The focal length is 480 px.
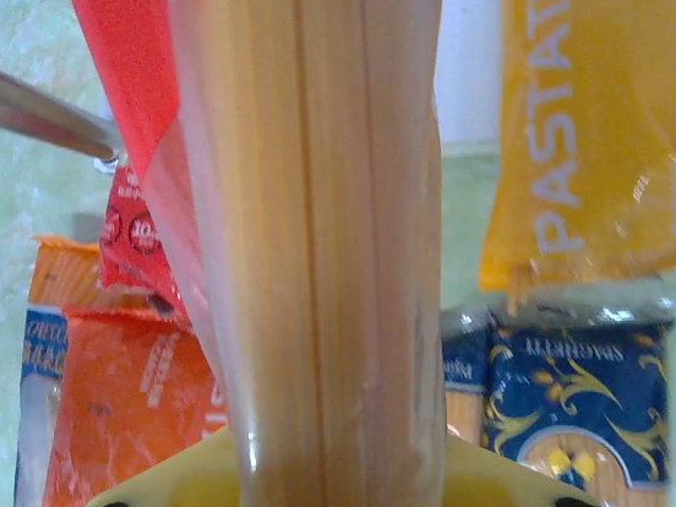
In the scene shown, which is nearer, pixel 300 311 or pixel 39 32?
pixel 300 311

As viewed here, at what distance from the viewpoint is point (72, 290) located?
0.34 metres

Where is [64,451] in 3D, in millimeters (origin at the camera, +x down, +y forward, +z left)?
(113, 266, 156)

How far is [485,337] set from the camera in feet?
0.78

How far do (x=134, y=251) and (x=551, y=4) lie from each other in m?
0.21

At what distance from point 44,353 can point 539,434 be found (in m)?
0.32

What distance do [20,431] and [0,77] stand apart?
0.26 m

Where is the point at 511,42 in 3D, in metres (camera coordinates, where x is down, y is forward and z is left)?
(-0.079, 0.179, -0.065)

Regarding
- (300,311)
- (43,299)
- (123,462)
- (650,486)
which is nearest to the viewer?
(300,311)

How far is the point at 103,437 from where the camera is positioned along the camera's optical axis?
10.27 inches

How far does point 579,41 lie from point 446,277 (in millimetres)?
144

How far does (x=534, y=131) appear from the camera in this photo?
0.541 ft

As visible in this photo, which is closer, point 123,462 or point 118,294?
point 123,462

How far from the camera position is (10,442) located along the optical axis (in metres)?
0.42

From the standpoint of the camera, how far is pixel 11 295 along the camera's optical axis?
44.5 centimetres

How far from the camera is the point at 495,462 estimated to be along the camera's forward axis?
7.0 centimetres

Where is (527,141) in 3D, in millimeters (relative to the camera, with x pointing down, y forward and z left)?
(-39, 168, -66)

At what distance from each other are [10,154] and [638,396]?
0.56m

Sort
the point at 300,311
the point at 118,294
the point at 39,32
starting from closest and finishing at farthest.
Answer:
the point at 300,311
the point at 118,294
the point at 39,32

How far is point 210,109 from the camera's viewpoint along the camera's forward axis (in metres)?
0.05

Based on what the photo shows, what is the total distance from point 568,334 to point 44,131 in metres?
0.28

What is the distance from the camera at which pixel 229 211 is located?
1.95 inches

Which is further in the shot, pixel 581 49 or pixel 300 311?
pixel 581 49
